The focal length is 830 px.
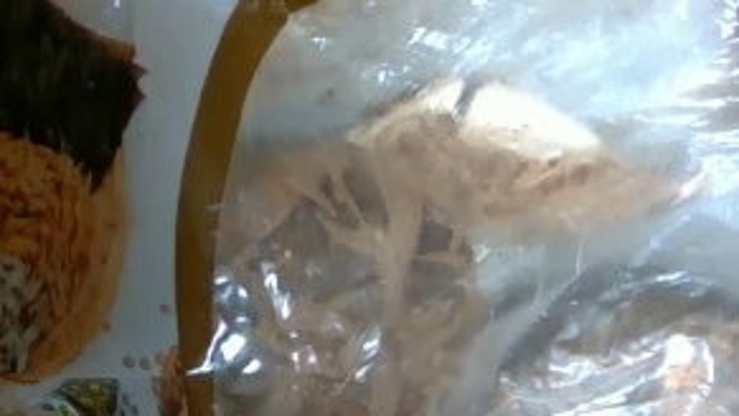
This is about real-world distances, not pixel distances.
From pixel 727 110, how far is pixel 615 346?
1.25 inches

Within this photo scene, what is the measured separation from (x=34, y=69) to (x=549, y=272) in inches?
2.50

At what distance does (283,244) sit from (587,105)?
4.2 centimetres

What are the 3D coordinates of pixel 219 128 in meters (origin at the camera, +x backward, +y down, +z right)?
(-0.085, -0.008, -0.016)

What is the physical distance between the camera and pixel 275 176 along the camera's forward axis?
0.088 meters

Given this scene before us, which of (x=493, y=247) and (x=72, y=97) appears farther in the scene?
(x=493, y=247)

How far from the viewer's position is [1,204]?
7.4cm

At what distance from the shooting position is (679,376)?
4.47 inches

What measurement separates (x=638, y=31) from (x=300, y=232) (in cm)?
4.7

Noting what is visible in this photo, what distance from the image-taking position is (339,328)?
0.089 metres

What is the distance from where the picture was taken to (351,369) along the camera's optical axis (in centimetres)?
8.9

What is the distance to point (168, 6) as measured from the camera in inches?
3.18

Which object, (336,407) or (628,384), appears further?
(628,384)

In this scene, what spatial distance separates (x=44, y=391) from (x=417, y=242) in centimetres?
4.3

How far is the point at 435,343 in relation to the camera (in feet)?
0.311

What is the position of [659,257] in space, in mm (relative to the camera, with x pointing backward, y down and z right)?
(-112, 6, 35)

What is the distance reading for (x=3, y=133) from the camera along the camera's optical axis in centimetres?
7.3

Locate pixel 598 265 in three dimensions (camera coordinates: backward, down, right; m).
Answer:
(-0.107, 0.007, 0.027)

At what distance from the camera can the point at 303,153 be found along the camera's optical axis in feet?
0.296

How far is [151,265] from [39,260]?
0.037 feet

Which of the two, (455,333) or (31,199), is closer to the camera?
(31,199)
